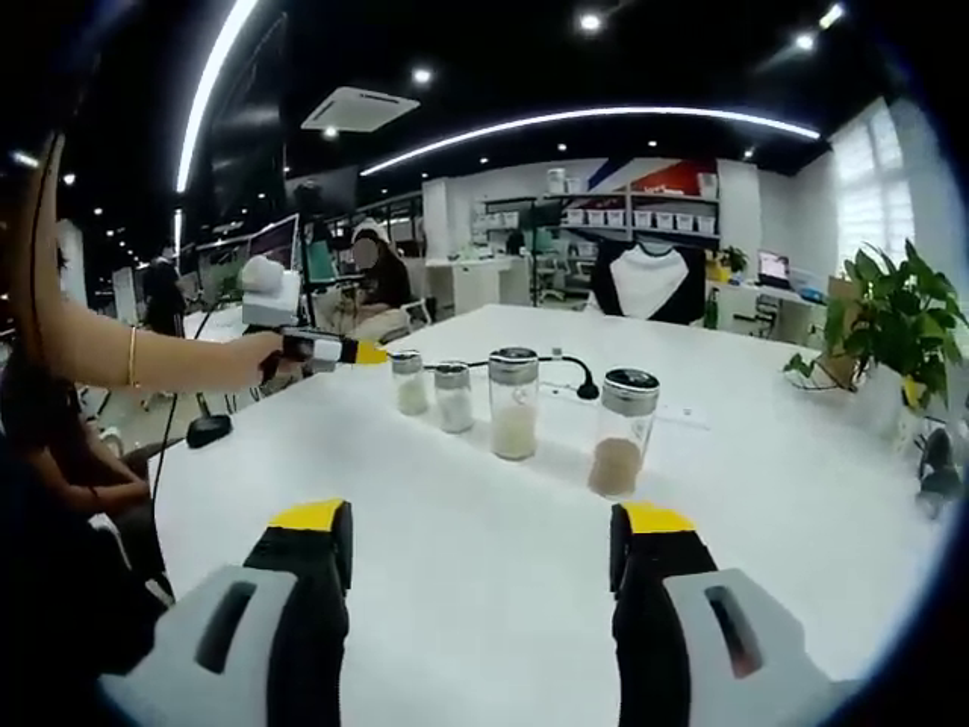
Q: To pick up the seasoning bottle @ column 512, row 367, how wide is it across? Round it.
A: 5 cm
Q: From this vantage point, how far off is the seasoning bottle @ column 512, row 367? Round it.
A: 33 cm
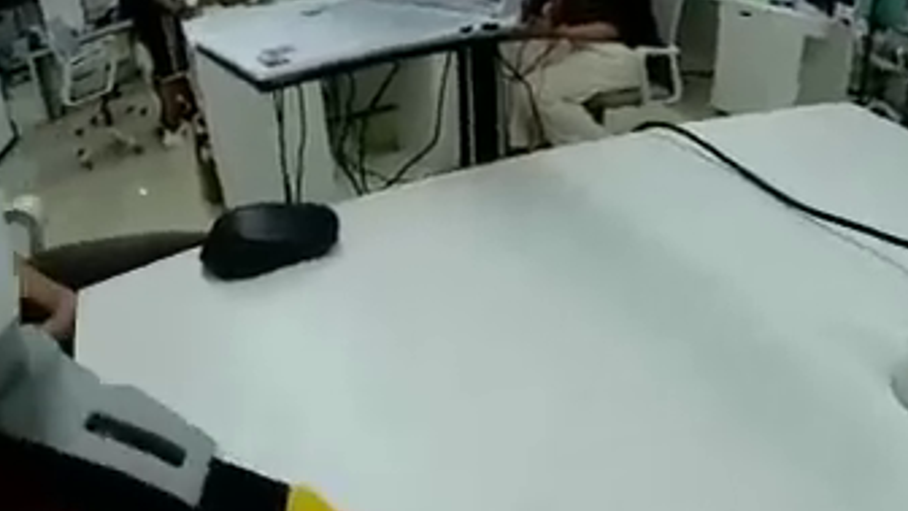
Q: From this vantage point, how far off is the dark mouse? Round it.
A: 38 cm
